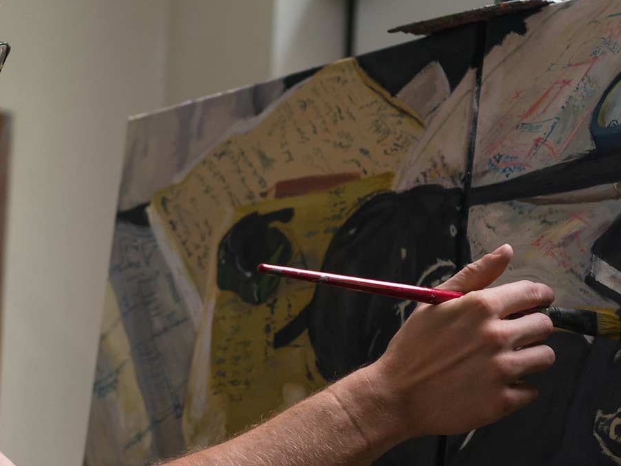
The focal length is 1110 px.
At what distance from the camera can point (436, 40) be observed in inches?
45.5

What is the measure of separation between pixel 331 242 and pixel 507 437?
310 millimetres

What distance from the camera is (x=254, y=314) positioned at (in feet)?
4.37

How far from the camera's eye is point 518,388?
936 mm

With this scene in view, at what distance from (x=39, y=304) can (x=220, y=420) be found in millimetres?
1558

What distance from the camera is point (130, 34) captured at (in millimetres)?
2920

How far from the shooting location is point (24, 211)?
9.07 feet

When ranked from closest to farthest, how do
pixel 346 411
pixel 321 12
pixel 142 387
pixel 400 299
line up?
1. pixel 346 411
2. pixel 400 299
3. pixel 142 387
4. pixel 321 12

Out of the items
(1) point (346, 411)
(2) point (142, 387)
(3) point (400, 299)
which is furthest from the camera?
(2) point (142, 387)

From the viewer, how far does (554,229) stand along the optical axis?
3.39ft

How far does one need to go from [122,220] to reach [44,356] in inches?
51.5

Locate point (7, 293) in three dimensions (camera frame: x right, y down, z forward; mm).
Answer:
(-762, 153, 2731)

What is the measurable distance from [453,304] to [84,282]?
2072mm

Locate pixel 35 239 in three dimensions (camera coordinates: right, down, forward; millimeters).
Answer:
(-702, 16, 2780)

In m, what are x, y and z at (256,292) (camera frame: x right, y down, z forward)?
(-0.06, 0.07, 1.33)

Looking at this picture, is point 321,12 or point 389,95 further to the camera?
point 321,12

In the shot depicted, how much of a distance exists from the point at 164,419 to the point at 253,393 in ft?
0.58

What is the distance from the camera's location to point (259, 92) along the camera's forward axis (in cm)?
138

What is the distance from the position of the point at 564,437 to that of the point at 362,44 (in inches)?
59.1

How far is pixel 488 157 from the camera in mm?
1095

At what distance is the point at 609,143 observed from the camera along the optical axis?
39.3 inches

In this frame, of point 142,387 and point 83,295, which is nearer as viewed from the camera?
point 142,387
